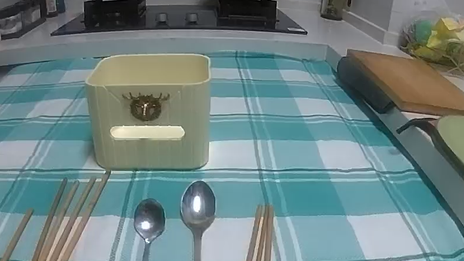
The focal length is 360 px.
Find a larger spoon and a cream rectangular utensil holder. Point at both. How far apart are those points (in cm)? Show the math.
Larger spoon: at (198, 204), depth ≈ 40.6 cm
Cream rectangular utensil holder: at (149, 103), depth ≈ 42.6 cm
Gap across the image ≈ 13.5 cm
Depth gap = 42.6 − 40.6 = 2.0 cm
Straight-line distance = √(gap across the image² + depth gap²) = √(13.5² + 2.0²) = 13.6 cm
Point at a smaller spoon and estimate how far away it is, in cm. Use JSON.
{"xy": [149, 214], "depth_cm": 38.7}
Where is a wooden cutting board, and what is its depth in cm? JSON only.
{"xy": [414, 87], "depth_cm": 61.2}
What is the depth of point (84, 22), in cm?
100.4
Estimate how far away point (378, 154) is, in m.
0.55
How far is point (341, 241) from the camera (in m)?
0.39
